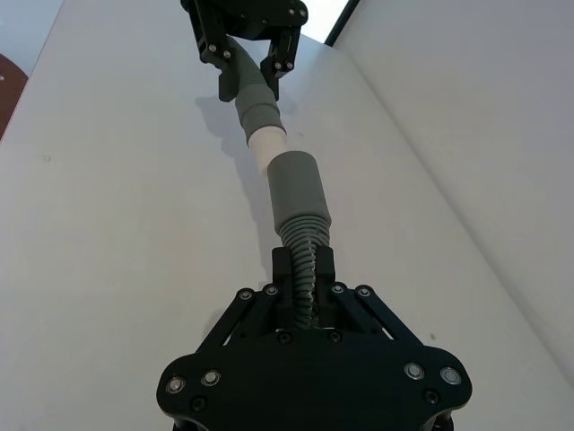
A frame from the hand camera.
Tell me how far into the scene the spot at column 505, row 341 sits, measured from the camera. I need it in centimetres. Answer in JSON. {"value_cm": 37.6}
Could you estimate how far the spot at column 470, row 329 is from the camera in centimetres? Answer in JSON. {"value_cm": 36.4}
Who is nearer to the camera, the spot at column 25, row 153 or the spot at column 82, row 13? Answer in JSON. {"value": "spot at column 25, row 153"}
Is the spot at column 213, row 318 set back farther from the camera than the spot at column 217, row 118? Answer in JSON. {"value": false}
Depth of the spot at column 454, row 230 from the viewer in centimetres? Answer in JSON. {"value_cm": 48.8}
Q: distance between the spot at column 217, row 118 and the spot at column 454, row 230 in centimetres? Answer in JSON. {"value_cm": 34.9}
